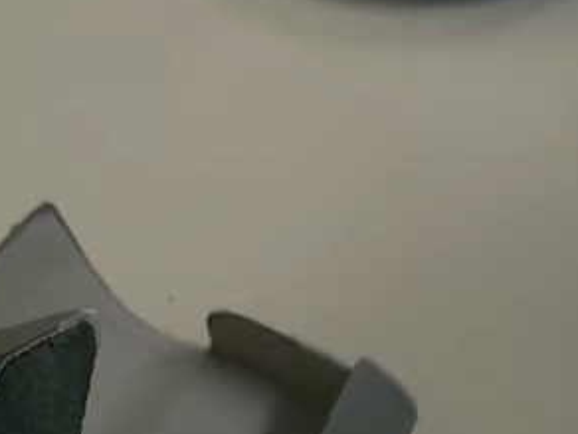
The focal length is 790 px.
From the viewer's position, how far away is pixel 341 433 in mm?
174

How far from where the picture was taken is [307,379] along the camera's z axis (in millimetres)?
199

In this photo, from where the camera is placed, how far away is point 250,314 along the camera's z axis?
0.725 ft

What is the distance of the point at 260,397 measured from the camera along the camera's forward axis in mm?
201

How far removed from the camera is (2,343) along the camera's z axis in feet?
0.27
